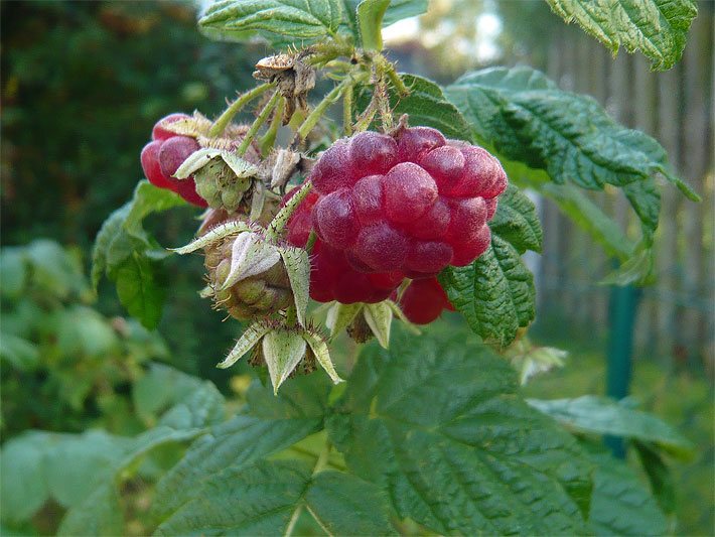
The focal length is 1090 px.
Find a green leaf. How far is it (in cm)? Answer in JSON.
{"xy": [459, 441], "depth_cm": 15.1}
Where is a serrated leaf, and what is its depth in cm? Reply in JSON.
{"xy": [562, 135], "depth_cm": 14.7}
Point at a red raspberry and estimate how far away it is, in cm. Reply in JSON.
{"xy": [405, 202], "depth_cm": 11.9}
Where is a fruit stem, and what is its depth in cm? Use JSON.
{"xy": [258, 124], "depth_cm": 13.7}
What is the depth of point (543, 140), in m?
0.147
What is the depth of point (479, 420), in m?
0.153
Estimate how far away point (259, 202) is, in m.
0.134
